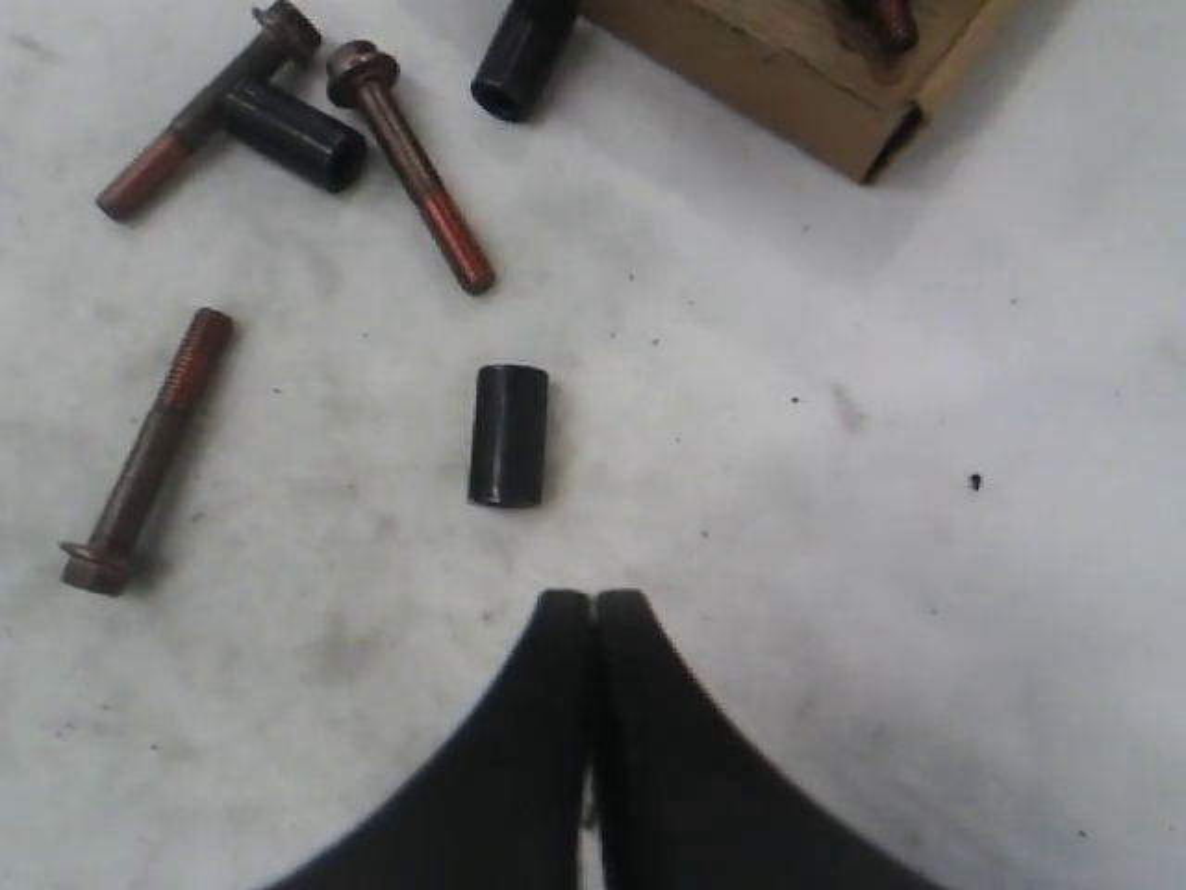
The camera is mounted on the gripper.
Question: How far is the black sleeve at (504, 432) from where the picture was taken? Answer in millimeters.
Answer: 203 mm

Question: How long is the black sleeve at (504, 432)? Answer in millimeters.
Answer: 32 mm

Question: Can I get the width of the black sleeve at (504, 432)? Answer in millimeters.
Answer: 17 mm

